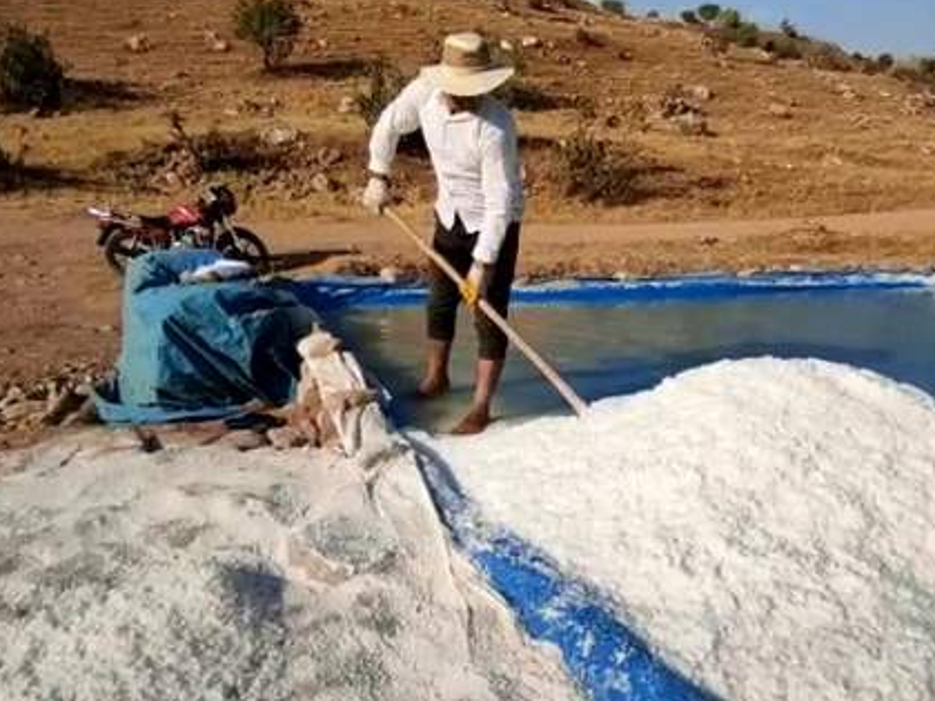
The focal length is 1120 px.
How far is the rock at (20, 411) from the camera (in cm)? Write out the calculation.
Edges: (1, 411), (44, 407)
Actual span ≈ 14.2 cm
Apparent span = sqrt((44 - 1)^2 + (411 - 407)^2) = 43 px
Distance from the camera = focal length * actual span / apparent span = 1120 * 14.2 / 43 = 369.9 cm
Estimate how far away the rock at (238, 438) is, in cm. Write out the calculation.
Edges: (215, 441), (268, 441)
Actual span ≈ 15.3 cm
Apparent span = 268 - 215 = 53 px
Distance from the camera = focal length * actual span / apparent span = 1120 * 15.3 / 53 = 323.3 cm
